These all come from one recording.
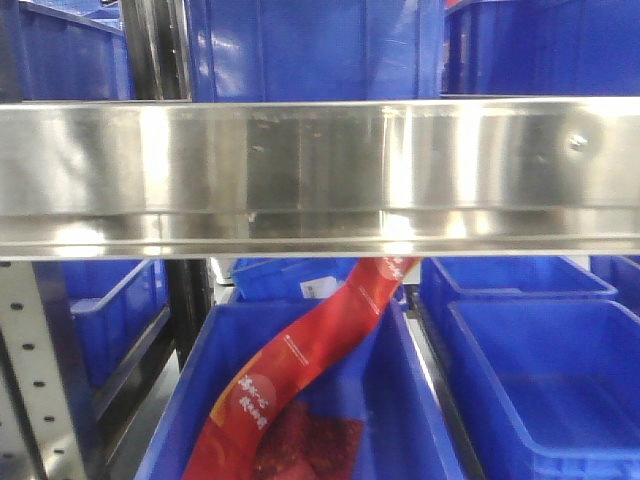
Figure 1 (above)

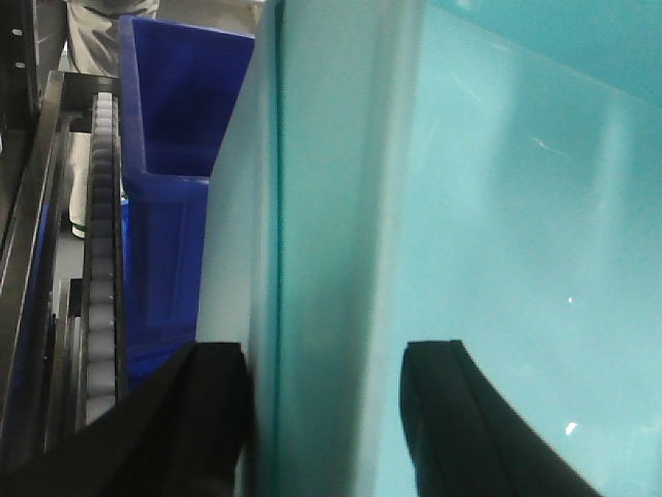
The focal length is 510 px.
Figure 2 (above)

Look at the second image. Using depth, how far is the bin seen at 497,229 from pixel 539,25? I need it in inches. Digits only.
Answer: 3.5
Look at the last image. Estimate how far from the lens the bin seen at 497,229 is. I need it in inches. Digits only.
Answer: 9.0
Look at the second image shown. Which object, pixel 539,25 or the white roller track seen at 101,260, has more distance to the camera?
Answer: white roller track seen at 101,260
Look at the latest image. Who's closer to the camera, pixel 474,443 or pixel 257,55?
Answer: pixel 474,443
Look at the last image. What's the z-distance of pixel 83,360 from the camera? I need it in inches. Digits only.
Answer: 17.1
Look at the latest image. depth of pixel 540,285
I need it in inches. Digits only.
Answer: 9.1
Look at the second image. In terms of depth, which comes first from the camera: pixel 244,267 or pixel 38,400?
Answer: pixel 244,267
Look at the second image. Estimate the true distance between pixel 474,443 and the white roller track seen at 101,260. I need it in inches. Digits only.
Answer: 19.9
